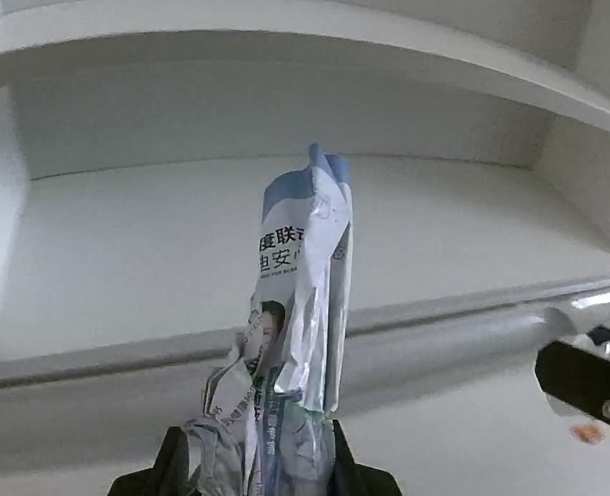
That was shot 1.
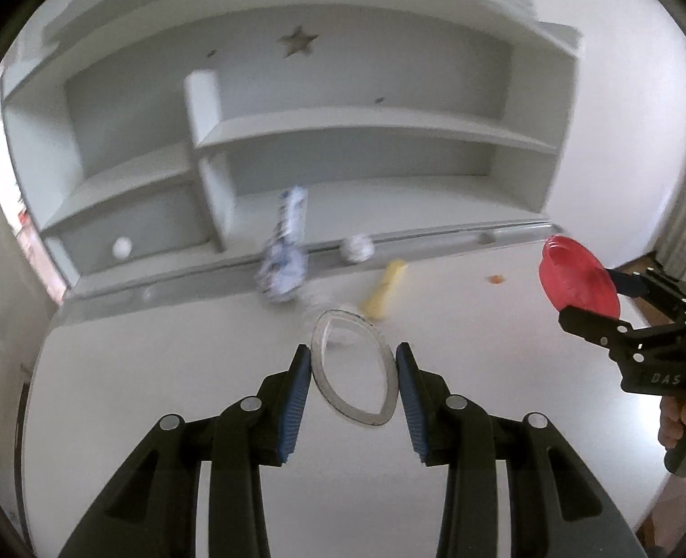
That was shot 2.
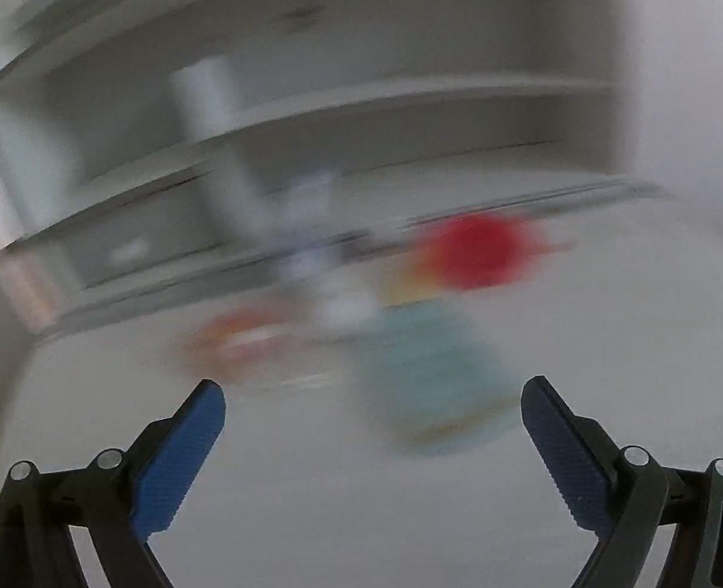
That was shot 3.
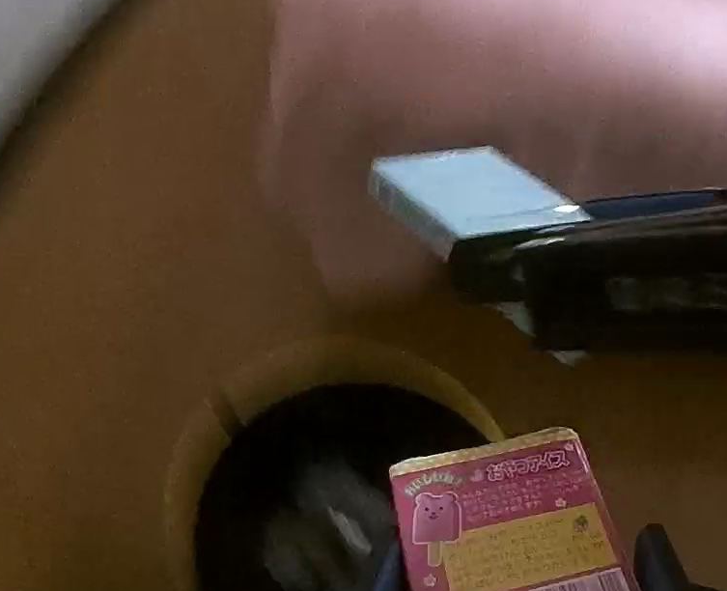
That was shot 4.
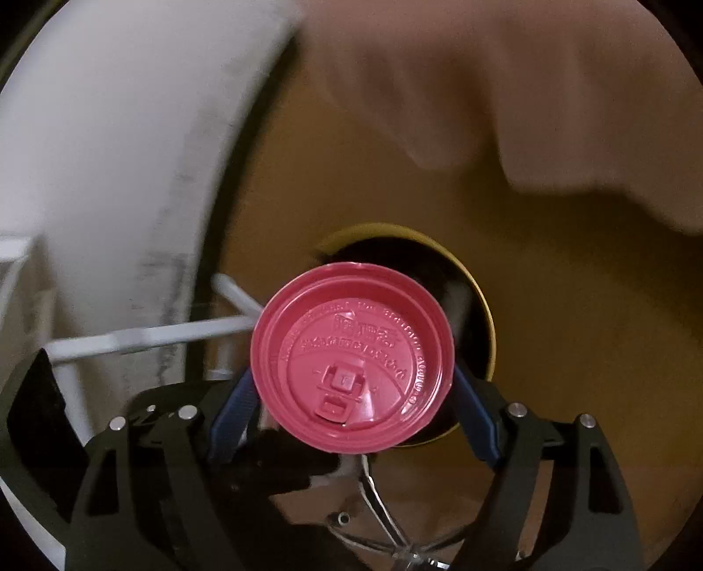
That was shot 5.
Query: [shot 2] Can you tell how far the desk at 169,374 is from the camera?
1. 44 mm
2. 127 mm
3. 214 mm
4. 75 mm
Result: 3.
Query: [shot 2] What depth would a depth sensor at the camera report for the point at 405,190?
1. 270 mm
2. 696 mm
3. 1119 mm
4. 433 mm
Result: 4.
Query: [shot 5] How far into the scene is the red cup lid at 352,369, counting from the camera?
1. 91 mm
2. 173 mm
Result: 1.
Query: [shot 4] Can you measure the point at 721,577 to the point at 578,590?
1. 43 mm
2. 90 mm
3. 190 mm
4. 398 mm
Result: 4.
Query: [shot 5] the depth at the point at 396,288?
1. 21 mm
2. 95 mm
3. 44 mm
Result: 2.
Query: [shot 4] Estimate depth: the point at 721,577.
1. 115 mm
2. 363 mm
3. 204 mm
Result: 2.
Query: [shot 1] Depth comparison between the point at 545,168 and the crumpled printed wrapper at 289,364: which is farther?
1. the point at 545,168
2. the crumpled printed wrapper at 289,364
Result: 1.
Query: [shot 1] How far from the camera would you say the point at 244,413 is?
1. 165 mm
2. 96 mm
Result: 2.
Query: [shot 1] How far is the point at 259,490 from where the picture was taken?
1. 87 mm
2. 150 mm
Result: 1.
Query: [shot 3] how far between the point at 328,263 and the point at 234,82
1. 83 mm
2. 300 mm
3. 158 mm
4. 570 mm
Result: 2.
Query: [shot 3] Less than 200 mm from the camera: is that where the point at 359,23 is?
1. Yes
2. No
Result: 2.
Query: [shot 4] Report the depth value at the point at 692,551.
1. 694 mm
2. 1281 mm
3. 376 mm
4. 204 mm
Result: 3.
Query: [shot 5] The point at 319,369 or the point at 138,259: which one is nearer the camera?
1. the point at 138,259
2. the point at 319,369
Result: 2.
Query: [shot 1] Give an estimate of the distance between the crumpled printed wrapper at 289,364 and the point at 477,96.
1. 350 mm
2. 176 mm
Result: 1.
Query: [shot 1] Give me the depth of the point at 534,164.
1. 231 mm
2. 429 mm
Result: 2.
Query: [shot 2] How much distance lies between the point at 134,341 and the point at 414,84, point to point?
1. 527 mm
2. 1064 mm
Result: 1.
